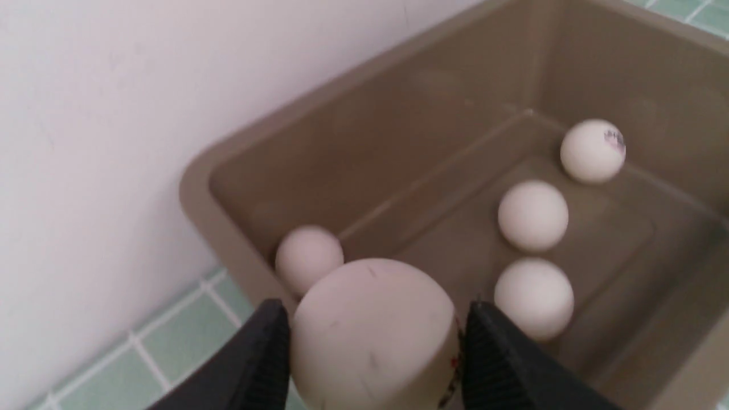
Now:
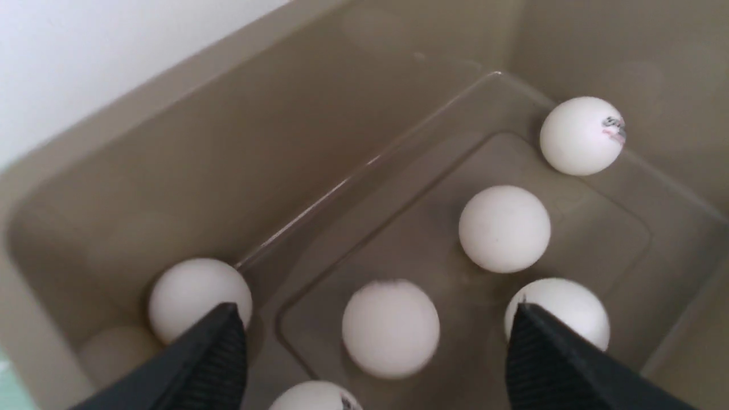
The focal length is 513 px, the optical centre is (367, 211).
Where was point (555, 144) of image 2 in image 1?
[570, 156]
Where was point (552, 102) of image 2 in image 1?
[573, 132]
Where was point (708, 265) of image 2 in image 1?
[698, 249]
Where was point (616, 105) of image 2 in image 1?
[621, 130]
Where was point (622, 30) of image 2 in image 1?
[620, 74]
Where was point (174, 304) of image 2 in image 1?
[298, 250]
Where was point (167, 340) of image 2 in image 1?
[293, 275]
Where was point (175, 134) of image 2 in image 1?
[307, 135]
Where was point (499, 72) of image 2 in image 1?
[530, 109]
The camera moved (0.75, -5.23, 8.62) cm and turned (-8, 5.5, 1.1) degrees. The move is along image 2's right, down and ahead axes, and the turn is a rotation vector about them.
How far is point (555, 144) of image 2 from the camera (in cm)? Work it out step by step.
Same point in image 1: (570, 156)
Lens distortion: small
Corrected for the turn = (570, 156) rotated by (8, -5.5, -1.1) degrees = (517, 82)
Disparity in y = 82 - 144 = -62 px
Pixels from centre = 82 - 211 = -129 px
Depth = (focal length * move down - pixels from centre * move ahead) / disparity = (513 * (-5.23) - (-129) * 8.62) / (-62) = (-2682.99 - (-1111.98)) / (-62) = -1571.01 / (-62) = 25.3 cm
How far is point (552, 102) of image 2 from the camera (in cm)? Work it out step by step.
Same point in image 1: (573, 132)
Lens distortion: small
Corrected for the turn = (573, 132) rotated by (8, -5.5, -1.1) degrees = (521, 57)
Disparity in y = 57 - 102 = -45 px
Pixels from centre = 57 - 211 = -154 px
Depth = (focal length * move down - pixels from centre * move ahead) / disparity = (513 * (-5.23) - (-154) * 8.62) / (-45) = (-2682.99 - (-1327.48)) / (-45) = -1355.51 / (-45) = 30.1 cm
